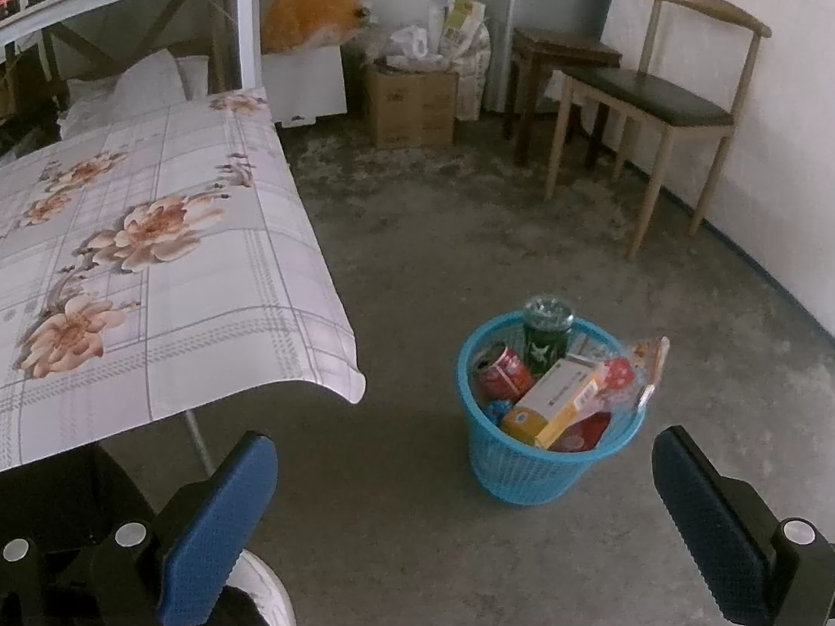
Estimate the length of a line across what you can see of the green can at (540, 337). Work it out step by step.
Real size ≈ 6.2 cm
Endpoints: (523, 337), (570, 338)
Size in pixels = √((570 − 523)² + (338 − 337)²) = 47 px
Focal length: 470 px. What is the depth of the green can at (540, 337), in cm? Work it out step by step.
Distance from the camera = focal length × real size / size in pixels = 470 × 6.2 / 47 = 62.0 cm
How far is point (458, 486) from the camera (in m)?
0.677
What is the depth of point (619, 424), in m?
0.574
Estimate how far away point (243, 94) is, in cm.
59.8
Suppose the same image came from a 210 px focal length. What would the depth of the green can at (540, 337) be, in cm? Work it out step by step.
Distance from the camera = focal length × real size / size in pixels = 210 × 6.2 / 47 = 27.7 cm
